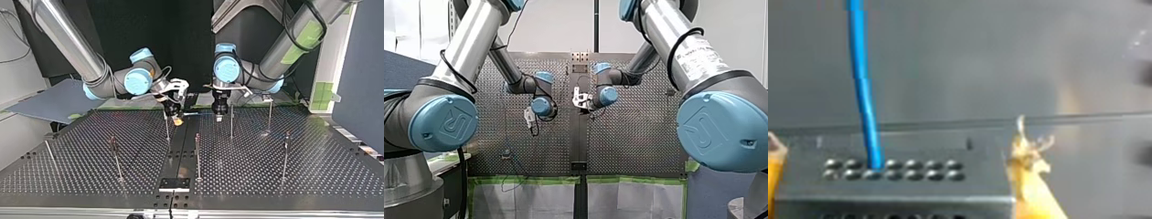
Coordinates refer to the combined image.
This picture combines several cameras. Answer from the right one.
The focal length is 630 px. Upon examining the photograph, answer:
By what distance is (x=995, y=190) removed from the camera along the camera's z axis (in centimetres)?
11.1

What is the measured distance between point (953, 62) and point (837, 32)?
5.2 cm

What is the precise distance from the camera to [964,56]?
0.861 ft

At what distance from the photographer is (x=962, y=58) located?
0.861 ft

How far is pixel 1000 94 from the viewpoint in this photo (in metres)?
0.26

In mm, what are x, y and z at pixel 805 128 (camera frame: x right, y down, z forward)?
(-69, 8, 277)

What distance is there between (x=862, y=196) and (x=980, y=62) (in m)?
0.16

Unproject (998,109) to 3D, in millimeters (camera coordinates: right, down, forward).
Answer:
(15, 0, 262)

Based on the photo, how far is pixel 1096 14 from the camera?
25.3 centimetres

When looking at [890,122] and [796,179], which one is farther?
[890,122]

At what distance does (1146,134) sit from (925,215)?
0.540 feet

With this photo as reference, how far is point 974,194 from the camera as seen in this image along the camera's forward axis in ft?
0.36

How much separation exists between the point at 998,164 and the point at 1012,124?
0.475 feet

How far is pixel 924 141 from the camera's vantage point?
26.9cm

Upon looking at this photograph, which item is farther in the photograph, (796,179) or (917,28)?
(917,28)

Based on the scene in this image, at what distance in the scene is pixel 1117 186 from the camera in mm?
258
